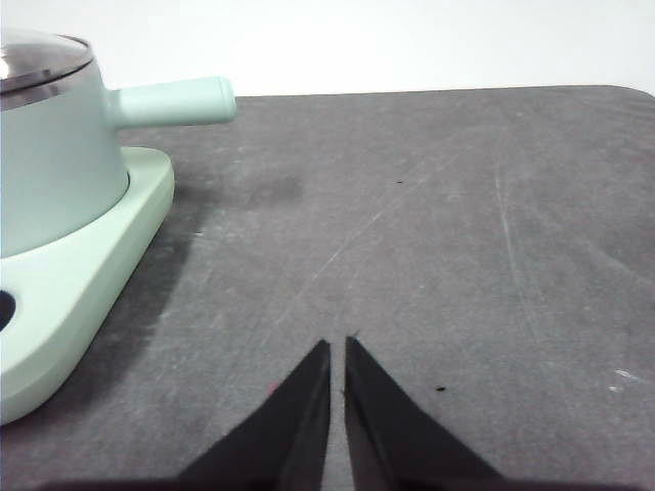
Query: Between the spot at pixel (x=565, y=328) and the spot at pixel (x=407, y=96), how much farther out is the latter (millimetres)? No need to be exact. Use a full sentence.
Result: The depth of the spot at pixel (x=407, y=96) minus the depth of the spot at pixel (x=565, y=328) comes out to 401 millimetres.
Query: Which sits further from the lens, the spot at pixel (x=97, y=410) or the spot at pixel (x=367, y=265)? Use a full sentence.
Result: In terms of distance to the camera, between the spot at pixel (x=367, y=265) and the spot at pixel (x=97, y=410) the larger belongs to the spot at pixel (x=367, y=265).
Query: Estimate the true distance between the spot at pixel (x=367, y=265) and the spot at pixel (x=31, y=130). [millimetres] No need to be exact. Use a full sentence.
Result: The Euclidean distance from the spot at pixel (x=367, y=265) to the spot at pixel (x=31, y=130) measures 226 millimetres.
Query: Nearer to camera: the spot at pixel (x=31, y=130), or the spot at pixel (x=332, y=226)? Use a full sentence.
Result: For the spot at pixel (x=31, y=130) versus the spot at pixel (x=332, y=226), closer to the camera is the spot at pixel (x=31, y=130).
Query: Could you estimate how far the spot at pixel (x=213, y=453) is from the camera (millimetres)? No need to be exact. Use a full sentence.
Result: From where the picture was taken, the spot at pixel (x=213, y=453) is about 72 millimetres away.
